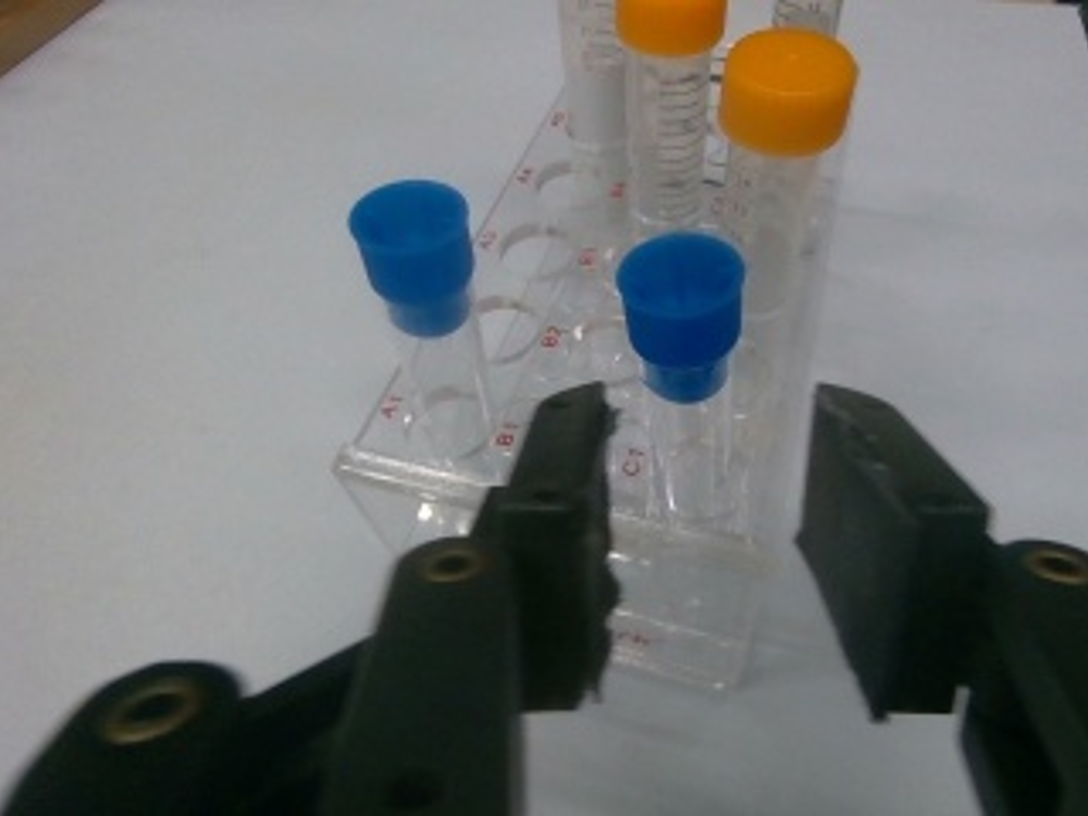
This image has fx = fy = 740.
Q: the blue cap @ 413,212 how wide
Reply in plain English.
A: To grasp the blue cap @ 413,212, the gripper must open about 14 mm.
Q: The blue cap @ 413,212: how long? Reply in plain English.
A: The actual length of the blue cap @ 413,212 is close to 22 mm.
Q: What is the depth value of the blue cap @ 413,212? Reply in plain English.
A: The distance from the camera to the blue cap @ 413,212 is 104 mm.
